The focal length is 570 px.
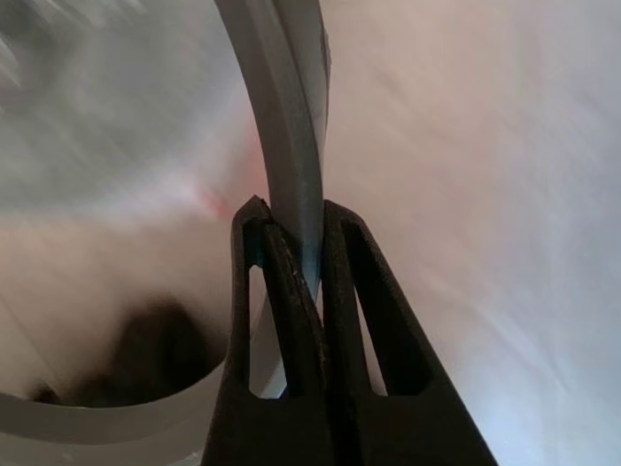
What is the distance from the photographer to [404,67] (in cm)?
49.7

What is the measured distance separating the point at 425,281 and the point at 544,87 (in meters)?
0.229

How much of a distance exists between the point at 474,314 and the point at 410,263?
101mm

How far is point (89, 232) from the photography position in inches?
23.74

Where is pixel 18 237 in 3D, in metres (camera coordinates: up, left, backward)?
(-0.006, 0.329, -0.603)

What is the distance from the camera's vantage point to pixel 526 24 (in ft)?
1.560

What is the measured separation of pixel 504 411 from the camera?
0.719 m

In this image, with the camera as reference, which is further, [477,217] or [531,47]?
[477,217]

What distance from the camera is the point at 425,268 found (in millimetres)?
617

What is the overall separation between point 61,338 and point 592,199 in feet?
2.042

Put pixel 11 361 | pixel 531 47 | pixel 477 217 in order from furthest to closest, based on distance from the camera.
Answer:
1. pixel 11 361
2. pixel 477 217
3. pixel 531 47

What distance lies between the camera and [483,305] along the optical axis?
0.637 metres

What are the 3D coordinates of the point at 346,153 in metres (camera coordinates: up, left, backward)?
(0.076, -0.033, -0.545)

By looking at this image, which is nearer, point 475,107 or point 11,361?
point 475,107

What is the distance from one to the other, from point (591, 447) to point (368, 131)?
0.529m

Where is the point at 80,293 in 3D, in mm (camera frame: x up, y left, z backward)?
(-72, 274, -642)

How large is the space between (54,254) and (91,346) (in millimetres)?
143

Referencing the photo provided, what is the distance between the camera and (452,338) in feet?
2.176

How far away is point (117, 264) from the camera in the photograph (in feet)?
2.032

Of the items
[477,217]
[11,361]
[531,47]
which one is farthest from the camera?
[11,361]

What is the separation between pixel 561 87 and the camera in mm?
506

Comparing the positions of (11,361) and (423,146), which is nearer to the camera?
(423,146)

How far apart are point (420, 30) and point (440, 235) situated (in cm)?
21.0
